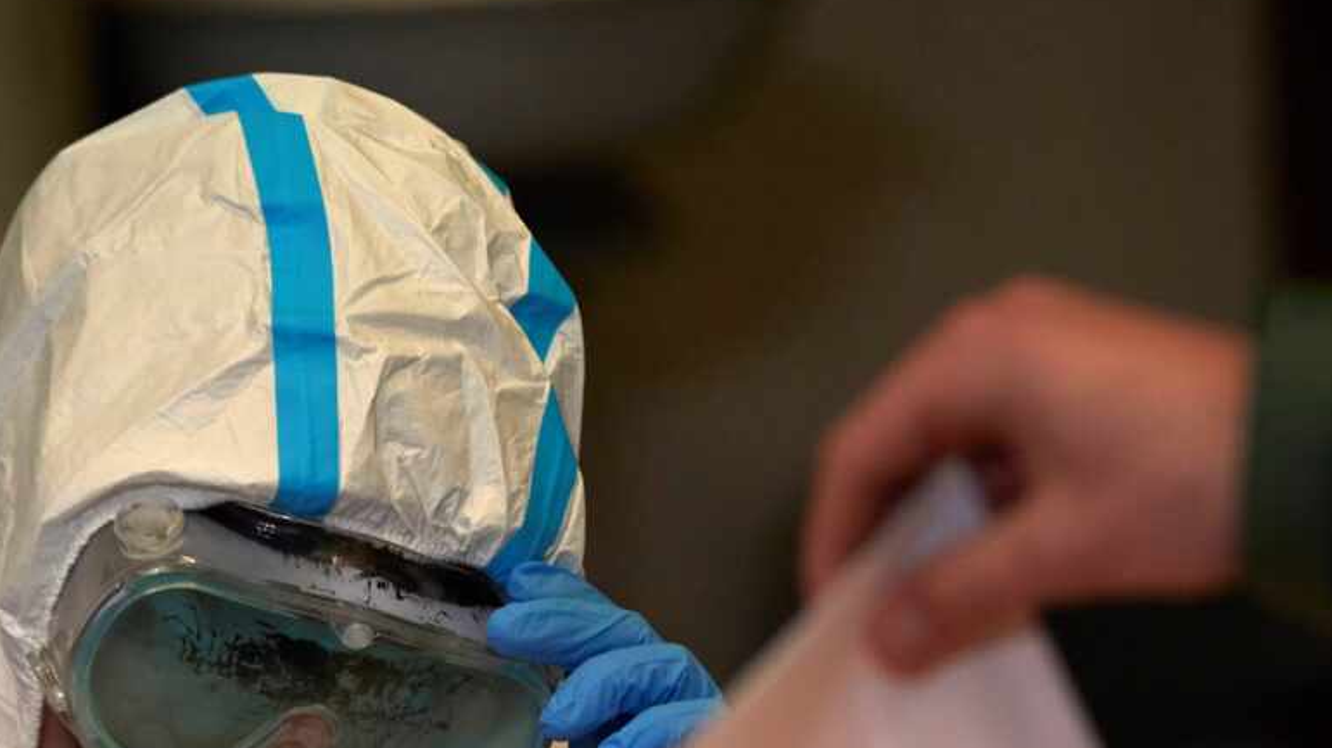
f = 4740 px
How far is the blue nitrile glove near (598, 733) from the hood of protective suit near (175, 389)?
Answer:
about 0.19 metres
